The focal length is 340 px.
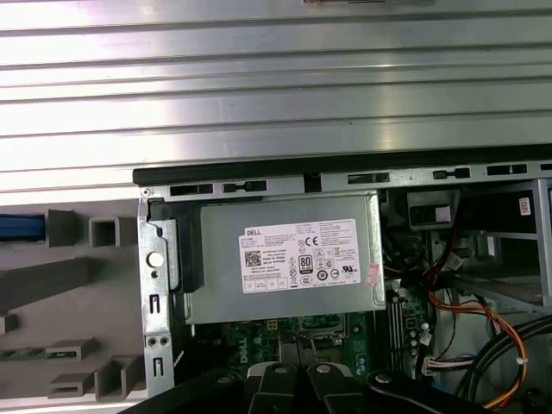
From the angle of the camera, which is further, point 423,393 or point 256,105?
point 256,105

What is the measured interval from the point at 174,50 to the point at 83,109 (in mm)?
123

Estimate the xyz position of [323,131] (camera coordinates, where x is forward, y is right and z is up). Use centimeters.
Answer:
(38.6, 5.3, 9.0)

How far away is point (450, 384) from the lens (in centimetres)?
33.4

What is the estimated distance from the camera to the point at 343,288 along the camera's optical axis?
0.222m

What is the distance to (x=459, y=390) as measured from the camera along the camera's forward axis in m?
0.307

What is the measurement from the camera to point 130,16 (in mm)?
383

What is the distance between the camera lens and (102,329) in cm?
36.7

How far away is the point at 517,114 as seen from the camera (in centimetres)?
39.2

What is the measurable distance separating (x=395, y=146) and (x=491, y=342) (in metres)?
0.217

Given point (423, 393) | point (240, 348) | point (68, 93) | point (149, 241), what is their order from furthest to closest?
1. point (68, 93)
2. point (240, 348)
3. point (149, 241)
4. point (423, 393)

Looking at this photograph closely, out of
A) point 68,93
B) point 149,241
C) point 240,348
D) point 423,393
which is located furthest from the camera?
point 68,93

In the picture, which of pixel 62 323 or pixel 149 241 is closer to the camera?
pixel 149 241

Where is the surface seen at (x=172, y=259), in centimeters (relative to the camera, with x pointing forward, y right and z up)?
(20.7, -6.3, -2.9)

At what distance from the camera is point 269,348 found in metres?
0.355

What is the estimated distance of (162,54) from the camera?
38.4 centimetres

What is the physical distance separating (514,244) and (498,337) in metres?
0.122

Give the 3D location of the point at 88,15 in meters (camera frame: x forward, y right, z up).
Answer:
(0.382, -0.213, 0.222)

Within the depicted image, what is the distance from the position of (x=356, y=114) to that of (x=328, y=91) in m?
0.041

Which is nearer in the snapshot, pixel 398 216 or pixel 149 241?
pixel 149 241

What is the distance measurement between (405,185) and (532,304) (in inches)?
4.86

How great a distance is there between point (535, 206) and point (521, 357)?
13.9cm

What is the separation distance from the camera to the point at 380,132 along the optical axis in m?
0.388
